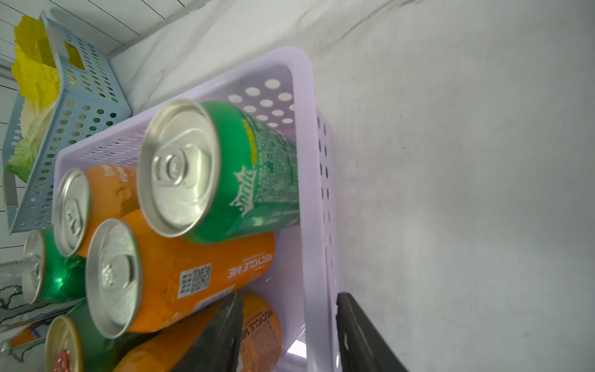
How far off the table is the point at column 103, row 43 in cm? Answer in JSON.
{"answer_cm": 0.0}

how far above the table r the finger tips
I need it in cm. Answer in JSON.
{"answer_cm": 8.0}

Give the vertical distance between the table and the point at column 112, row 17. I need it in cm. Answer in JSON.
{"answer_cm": 1.9}

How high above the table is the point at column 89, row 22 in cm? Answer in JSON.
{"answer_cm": 3.3}

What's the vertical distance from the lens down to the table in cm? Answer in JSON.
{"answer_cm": 16.7}

